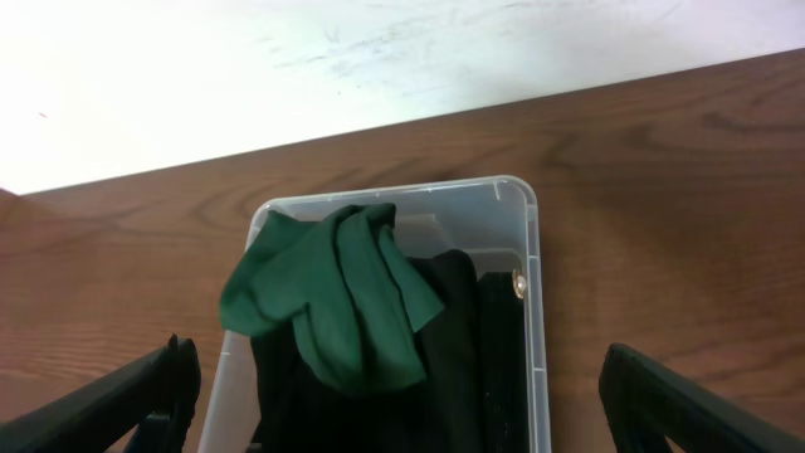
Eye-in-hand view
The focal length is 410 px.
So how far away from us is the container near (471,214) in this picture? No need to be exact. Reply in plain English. The container lies at roughly 405 mm from the camera.
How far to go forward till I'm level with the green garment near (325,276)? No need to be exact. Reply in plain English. Along the gripper's pointing direction, the green garment lies ahead of the fingertips by 203 mm.
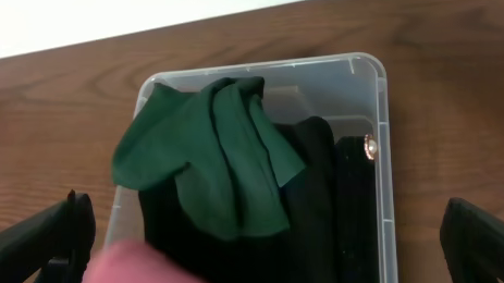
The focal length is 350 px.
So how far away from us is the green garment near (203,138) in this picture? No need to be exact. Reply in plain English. The green garment near (203,138) lies at roughly 321 mm from the camera.
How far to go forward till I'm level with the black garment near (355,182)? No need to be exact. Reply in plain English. Along the gripper's pointing direction, the black garment near (355,182) lies ahead of the fingertips by 182 mm.
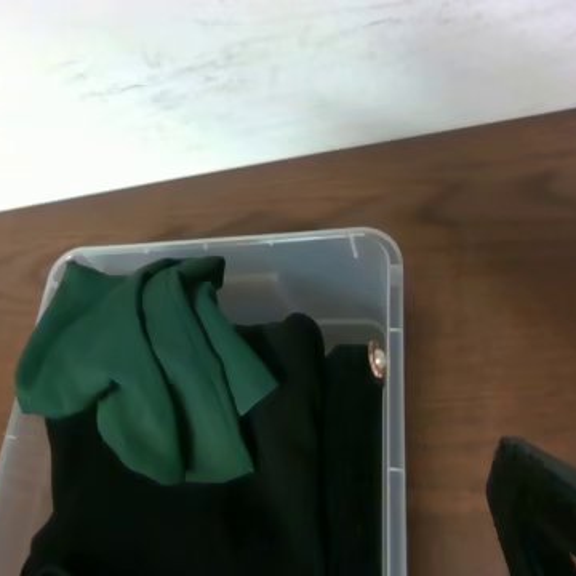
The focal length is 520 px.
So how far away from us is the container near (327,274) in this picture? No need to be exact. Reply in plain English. The container lies at roughly 395 mm from the camera.
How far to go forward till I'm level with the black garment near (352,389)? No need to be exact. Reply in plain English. Along the gripper's pointing direction, the black garment near (352,389) lies ahead of the fingertips by 199 mm.
